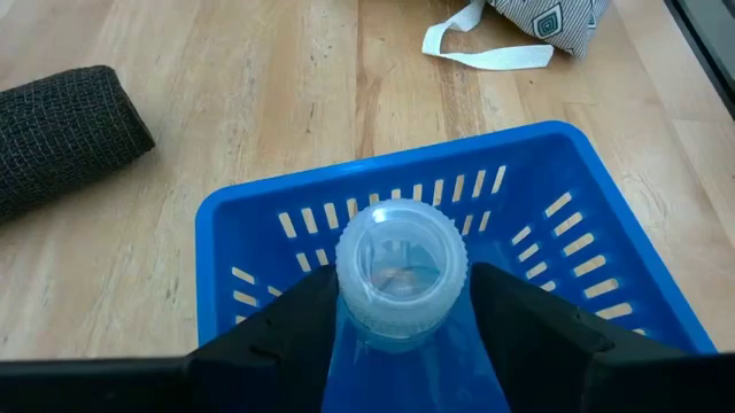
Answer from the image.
I need to know: is the small white medicine bottle @ (402, 266) nearer the camera than pixel (446, 57) is? Answer in JSON. Answer: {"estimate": true}
If I'm looking through this camera, how far away is pixel (593, 246)? Measure in meters. Answer in JSON. Answer: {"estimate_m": 0.113}
Quick sanity check: pixel (649, 113) more than 0.4 m out from the camera? Answer in JSON. Answer: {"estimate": false}
Could you estimate how far pixel (49, 33) is from the camera? Measure in meters. Answer in JSON. Answer: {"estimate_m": 0.190}
